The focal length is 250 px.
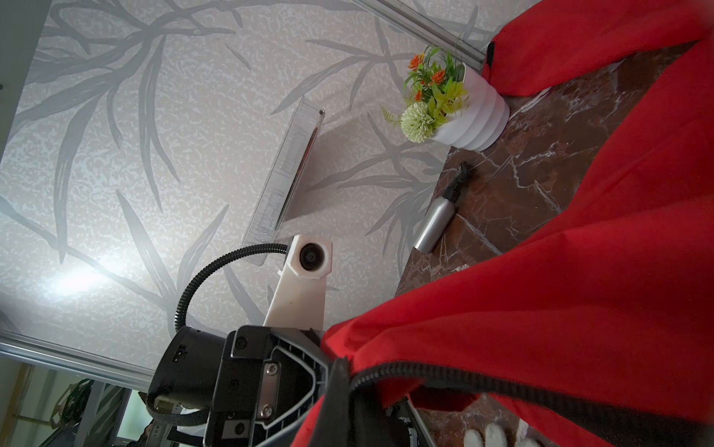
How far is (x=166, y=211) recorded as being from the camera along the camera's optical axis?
61.3 centimetres

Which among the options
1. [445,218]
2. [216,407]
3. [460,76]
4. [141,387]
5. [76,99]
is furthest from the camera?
[141,387]

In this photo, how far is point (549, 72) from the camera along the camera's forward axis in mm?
366

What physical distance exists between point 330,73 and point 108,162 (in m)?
0.56

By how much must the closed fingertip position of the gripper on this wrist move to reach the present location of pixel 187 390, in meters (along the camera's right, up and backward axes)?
(-0.130, -0.075, -0.110)

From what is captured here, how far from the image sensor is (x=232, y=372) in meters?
0.17

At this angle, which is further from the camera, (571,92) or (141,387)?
(141,387)

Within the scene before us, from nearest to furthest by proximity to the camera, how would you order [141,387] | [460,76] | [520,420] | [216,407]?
1. [216,407]
2. [520,420]
3. [460,76]
4. [141,387]

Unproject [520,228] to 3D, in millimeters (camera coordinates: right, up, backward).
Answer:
(242, -4, -352)

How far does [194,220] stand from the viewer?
0.62 meters

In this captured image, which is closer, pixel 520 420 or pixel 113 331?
pixel 520 420

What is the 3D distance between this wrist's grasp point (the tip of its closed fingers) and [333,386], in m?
0.02

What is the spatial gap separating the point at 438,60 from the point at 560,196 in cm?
29.3

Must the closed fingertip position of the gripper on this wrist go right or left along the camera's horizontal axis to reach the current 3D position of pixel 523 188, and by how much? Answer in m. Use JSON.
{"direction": "right", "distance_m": 0.261}

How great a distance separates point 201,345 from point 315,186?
1.580 feet

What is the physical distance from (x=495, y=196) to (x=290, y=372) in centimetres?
40.8

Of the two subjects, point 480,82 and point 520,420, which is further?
point 480,82

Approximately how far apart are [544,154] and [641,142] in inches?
4.85

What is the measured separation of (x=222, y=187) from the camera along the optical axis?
0.63 meters

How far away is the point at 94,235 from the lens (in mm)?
594

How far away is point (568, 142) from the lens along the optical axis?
0.33 m

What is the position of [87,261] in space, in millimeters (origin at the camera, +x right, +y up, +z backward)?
(-622, -79, -597)

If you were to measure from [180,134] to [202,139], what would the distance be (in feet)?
0.16

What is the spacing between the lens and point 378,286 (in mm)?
708

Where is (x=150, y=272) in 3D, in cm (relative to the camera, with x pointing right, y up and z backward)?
(-48.9, -10.9, -62.1)

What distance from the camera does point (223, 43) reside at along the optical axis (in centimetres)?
59.6

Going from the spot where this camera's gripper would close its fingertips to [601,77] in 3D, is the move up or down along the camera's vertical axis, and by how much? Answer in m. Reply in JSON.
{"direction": "up", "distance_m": 0.224}
